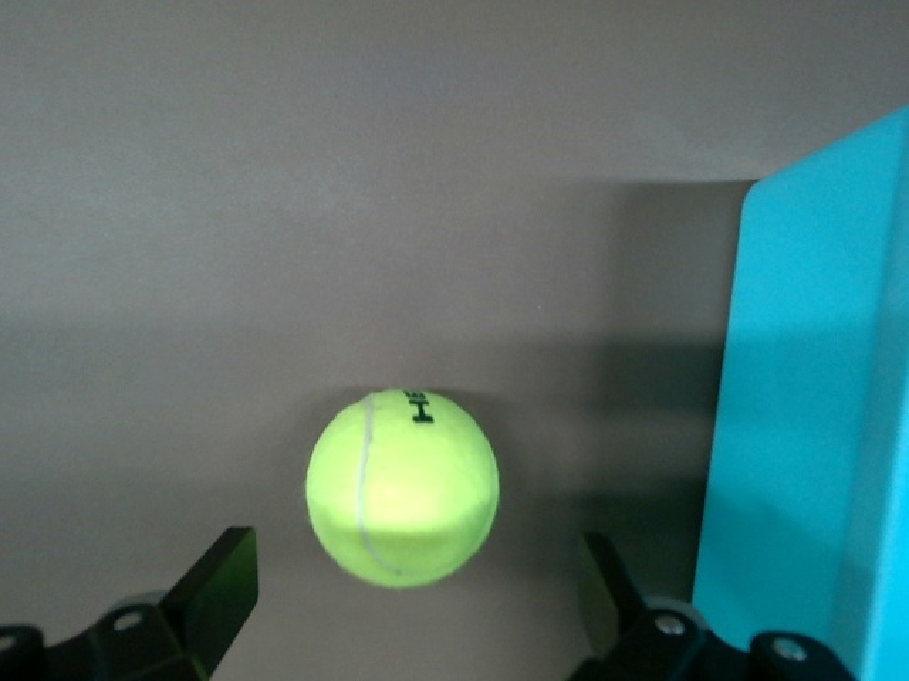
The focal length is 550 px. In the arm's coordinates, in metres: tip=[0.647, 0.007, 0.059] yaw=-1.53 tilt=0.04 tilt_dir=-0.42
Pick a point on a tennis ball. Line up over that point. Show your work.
Tennis ball: pixel (402, 475)
Where the gripper would land: (421, 542)
Offset right in the image: about -0.005 m
Offset up in the image: about 0.021 m
Image right, in the arm's axes = (cos(yaw), sin(yaw)) = (cos(-1.53), sin(-1.53)) = (0.041, -0.999)
Image up, in the arm's axes = (-sin(yaw), cos(yaw)) = (0.999, 0.041)
Move = offset right * image right + offset up * image up = -0.005 * (0.041, -0.999) + 0.021 * (0.999, 0.041) = (0.021, 0.006) m
Goal = tip + move = (0.647, 0.007) + (0.021, 0.006) = (0.668, 0.013) m
Length of the move = sqrt(0.021^2 + 0.006^2) = 0.022 m
Lined up already (within 0.02 m)? 0.022 >= 0.02, so no
